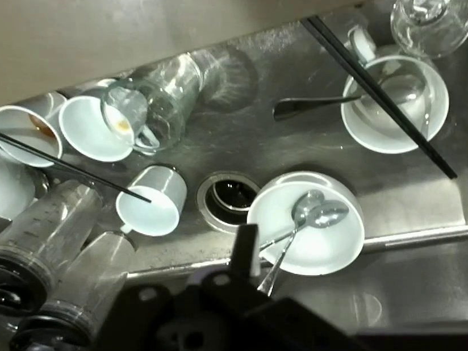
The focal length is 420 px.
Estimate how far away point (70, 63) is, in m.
0.329
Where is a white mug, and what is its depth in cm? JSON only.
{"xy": [166, 185], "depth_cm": 56.6}
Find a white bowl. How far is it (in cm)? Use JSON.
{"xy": [336, 254], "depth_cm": 59.1}
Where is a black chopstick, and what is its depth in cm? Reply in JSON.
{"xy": [78, 170], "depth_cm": 53.3}
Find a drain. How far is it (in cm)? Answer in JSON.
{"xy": [237, 195], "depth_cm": 64.2}
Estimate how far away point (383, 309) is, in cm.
56.4
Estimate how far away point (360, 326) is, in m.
0.554
